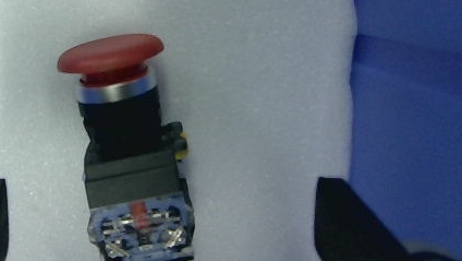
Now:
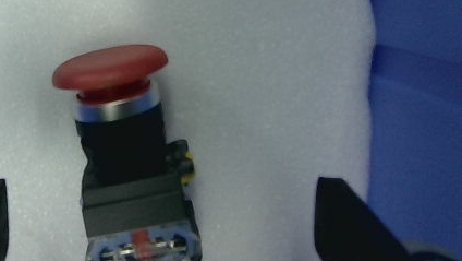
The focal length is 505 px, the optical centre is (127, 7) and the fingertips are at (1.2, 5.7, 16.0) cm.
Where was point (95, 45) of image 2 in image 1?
[96, 34]
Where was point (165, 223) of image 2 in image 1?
[160, 195]
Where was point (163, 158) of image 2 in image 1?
[159, 138]
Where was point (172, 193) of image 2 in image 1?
[167, 168]
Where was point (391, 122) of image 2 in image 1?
[370, 105]
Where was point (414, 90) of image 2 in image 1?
[393, 76]
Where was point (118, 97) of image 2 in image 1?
[117, 80]
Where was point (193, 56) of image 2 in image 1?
[187, 44]
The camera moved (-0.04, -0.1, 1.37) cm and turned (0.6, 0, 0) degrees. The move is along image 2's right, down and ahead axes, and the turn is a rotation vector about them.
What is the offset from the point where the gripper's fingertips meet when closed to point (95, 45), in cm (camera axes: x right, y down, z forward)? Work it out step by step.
Match in image 1: (96, 34)
Lens distortion: small
With the camera's turn undone = (96, 34) rotated by (-0.6, 0, 0) degrees = (96, 39)
Shift in y = 39 - 45 = -6 px, too small to triangulate
Depth ≈ 18.6 cm
Right of the camera = (x - centre x) · depth / focal length = (95 - 127) · 18.6 / 505 = -1.2 cm
Down from the camera = (y - centre y) · depth / focal length = (45 - 7) · 18.6 / 505 = 1.4 cm
Offset = (right, down, depth) - fingertips = (-1.2, 1.4, 18.6) - (1.2, 5.7, 16.0) = (-2.4, -4.3, 2.6) cm
Would the fingertips close on that exact spot? no
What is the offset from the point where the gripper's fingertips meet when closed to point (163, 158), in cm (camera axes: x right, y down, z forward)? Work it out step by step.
Match in image 1: (159, 138)
Lens distortion: small
With the camera's turn undone = (159, 138) rotated by (-0.6, 0, 0) degrees = (159, 144)
Shift in y = 144 - 158 = -14 px
Pixels from centre = 144 - 7 = 137 px
Depth = (focal length · move down - pixels from centre · move ahead) / shift = (505 · (-0.1) - 137 · 1.37) / (-14) = (-50.5 - 187.69) / (-14) = -238.19 / (-14) = 17.0 cm
Right of the camera = (x - centre x) · depth / focal length = (163 - 127) · 17.0 / 505 = 1.2 cm
Down from the camera = (y - centre y) · depth / focal length = (158 - 7) · 17.0 / 505 = 5.1 cm
Offset = (right, down, depth) - fingertips = (1.2, 5.1, 17.0) - (1.2, 5.7, 16.0) = (0.0, -0.6, 1.0) cm
Would the fingertips close on that exact spot? maybe
